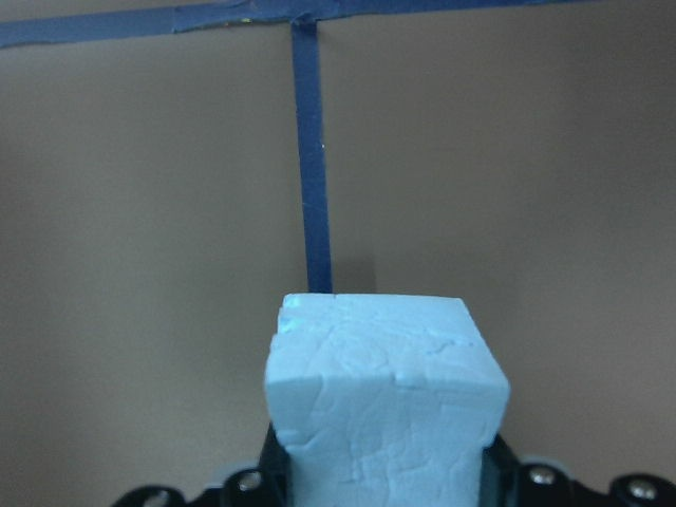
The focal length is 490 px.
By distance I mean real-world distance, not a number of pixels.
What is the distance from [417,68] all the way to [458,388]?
4.87 inches

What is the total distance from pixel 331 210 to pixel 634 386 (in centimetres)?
14.5

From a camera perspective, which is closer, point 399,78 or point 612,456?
point 399,78

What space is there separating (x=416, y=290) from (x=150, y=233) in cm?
11.1

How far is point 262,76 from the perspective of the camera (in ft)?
0.622

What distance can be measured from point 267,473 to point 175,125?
139 mm

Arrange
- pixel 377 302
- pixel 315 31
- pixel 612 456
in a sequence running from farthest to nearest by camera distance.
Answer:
1. pixel 612 456
2. pixel 315 31
3. pixel 377 302

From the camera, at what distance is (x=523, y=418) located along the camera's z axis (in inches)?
8.15

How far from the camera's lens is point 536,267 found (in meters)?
0.197

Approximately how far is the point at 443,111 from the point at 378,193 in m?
0.040

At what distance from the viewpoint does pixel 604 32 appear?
0.598 feet

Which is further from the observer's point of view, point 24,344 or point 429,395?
point 24,344

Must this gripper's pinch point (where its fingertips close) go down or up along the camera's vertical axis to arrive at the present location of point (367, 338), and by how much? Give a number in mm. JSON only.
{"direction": "up", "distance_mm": 34}

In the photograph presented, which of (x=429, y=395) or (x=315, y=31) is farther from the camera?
(x=315, y=31)

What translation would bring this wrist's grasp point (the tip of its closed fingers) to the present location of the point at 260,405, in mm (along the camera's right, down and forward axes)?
(-46, 7, 51)

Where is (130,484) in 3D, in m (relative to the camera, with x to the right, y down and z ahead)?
(-0.094, 0.103, 0.219)

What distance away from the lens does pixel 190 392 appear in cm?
21.1

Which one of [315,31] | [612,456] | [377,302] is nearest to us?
[377,302]

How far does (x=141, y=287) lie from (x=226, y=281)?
36 millimetres

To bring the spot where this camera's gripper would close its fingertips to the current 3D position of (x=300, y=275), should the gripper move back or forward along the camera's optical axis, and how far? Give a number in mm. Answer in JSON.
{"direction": "forward", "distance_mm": 41}

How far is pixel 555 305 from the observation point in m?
0.199

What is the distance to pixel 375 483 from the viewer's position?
0.413 ft

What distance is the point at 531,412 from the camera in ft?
0.678

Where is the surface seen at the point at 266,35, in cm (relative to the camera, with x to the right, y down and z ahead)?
(-2.8, -8.3, 18.7)

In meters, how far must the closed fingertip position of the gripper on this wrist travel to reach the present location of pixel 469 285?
0.072

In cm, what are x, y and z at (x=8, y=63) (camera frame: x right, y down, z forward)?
(-13.1, -7.5, 19.2)

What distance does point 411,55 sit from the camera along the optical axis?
7.34 inches
